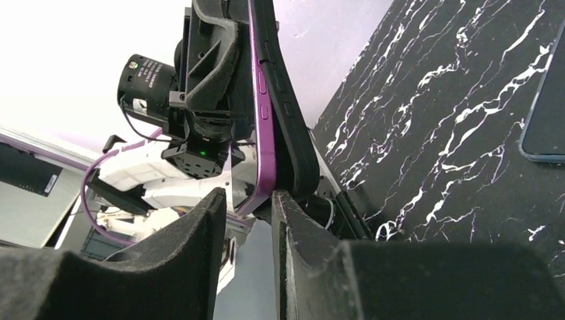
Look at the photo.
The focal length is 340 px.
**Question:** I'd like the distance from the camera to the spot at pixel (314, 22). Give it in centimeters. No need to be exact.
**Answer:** Roughly 71 cm.

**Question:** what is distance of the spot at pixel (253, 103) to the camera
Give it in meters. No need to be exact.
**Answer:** Roughly 0.15 m.

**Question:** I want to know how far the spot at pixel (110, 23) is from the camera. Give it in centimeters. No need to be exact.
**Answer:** 65 cm or so.

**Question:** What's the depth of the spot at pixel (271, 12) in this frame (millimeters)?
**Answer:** Roughly 158 mm.

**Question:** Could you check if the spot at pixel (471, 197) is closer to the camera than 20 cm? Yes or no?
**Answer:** No

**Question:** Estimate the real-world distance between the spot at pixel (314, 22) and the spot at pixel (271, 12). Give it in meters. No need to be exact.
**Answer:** Estimated: 0.60 m.

